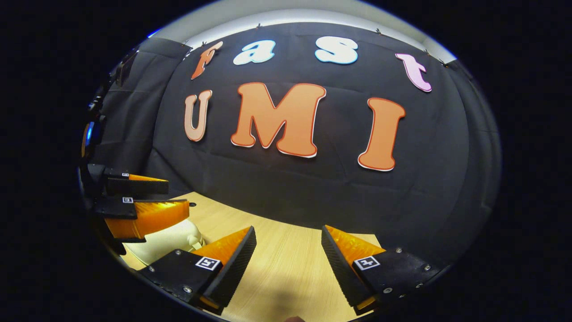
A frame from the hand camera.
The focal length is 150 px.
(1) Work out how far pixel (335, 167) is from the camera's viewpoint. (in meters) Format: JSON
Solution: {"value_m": 0.484}
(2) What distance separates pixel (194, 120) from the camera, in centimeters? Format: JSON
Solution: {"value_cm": 60.8}
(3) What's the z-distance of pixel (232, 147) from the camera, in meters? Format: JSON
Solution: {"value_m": 0.585}
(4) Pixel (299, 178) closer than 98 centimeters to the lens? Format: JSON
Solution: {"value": true}
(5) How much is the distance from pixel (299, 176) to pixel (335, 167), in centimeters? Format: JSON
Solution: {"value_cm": 13.9}
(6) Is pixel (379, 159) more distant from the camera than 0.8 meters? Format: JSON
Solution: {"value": false}
